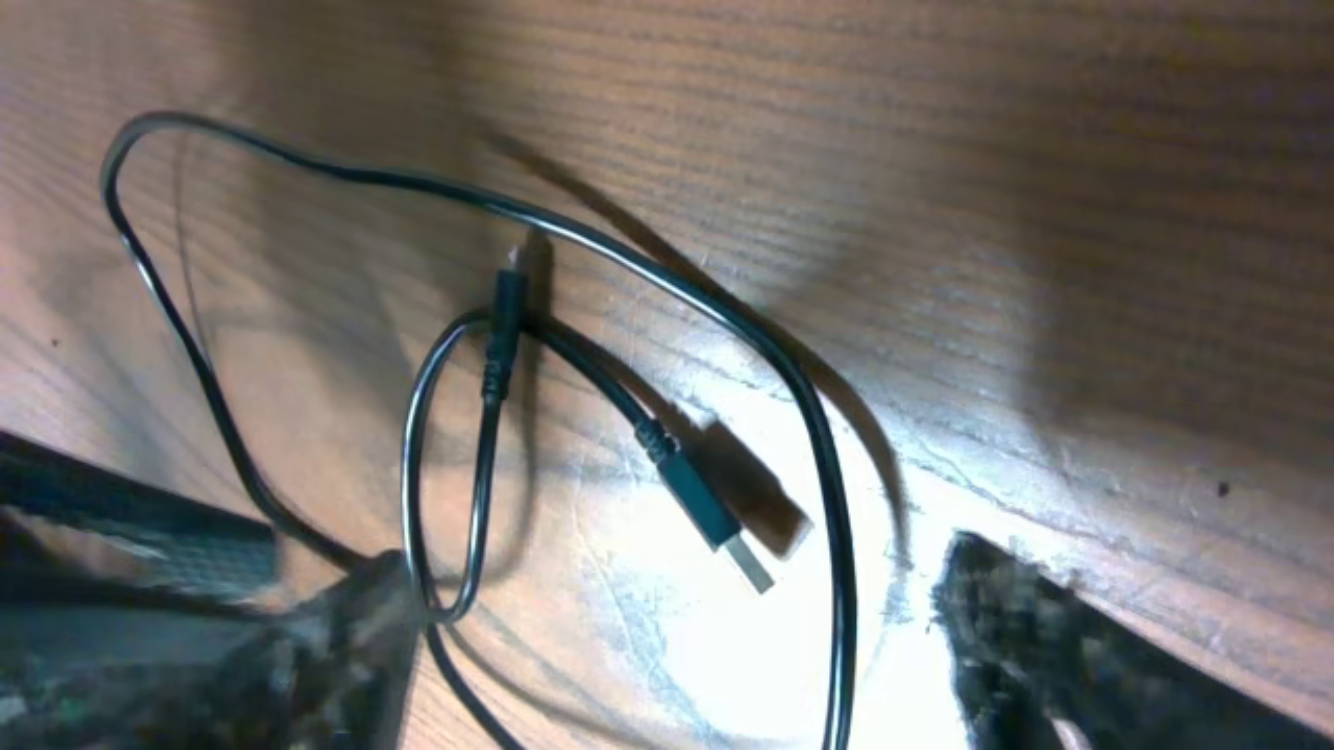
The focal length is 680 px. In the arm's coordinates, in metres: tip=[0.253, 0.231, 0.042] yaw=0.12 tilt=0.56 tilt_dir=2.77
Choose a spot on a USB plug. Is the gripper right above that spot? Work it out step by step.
USB plug: pixel (703, 501)
Spot straight below the gripper: (786, 500)
Offset right in the image: about -0.014 m
Offset up in the image: about 0.000 m
Image right, in the arm's axes = (cos(yaw), sin(yaw)) = (cos(0.12), sin(0.12)) = (0.993, 0.120)
Image up, in the arm's axes = (-sin(yaw), cos(yaw)) = (-0.120, 0.993)
Move = offset right * image right + offset up * image up = -0.014 * (0.993, 0.120) + 0.000 * (-0.120, 0.993) = (-0.014, -0.002) m
Target = tip + move = (0.253, 0.231) + (-0.014, -0.002) = (0.239, 0.229) m
Length of the move = sqrt((-0.014)^2 + (-0.002)^2) = 0.014 m
Lined up (within 0.02 m)? 0.014 < 0.02, so yes
